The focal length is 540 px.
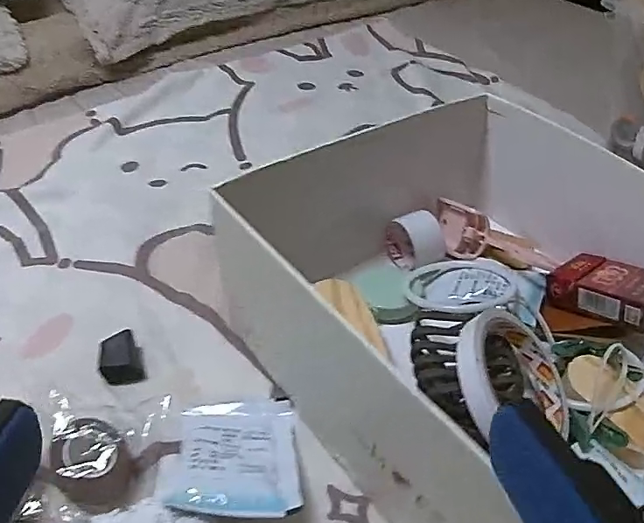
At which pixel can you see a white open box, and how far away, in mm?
[354, 352], 229 mm

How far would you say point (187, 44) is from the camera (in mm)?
795

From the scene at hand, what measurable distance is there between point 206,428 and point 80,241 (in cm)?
23.9

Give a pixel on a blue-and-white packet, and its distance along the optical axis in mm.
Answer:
[236,461], 274 mm

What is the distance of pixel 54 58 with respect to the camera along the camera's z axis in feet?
2.280

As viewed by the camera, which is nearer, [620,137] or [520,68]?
[620,137]

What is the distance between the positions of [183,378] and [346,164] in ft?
0.602

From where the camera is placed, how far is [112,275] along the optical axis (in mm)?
415

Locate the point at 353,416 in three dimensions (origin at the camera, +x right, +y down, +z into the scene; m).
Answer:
(0.016, 0.075, 0.254)

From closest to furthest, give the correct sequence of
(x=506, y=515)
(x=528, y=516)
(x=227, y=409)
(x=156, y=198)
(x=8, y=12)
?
(x=528, y=516)
(x=506, y=515)
(x=227, y=409)
(x=156, y=198)
(x=8, y=12)

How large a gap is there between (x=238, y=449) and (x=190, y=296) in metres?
0.154

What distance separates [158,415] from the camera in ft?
1.039

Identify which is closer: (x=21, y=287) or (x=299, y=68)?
(x=21, y=287)

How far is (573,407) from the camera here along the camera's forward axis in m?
0.295

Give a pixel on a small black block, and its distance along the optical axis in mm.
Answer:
(120, 356), 331 mm

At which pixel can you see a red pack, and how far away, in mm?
(612, 290), 336 mm

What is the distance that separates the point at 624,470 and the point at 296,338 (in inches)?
7.96

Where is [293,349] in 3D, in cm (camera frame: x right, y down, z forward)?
(-1.5, 4.8, 28.9)

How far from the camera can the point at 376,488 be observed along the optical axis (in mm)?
266

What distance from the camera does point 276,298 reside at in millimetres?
282

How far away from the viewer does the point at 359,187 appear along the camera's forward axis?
388 mm
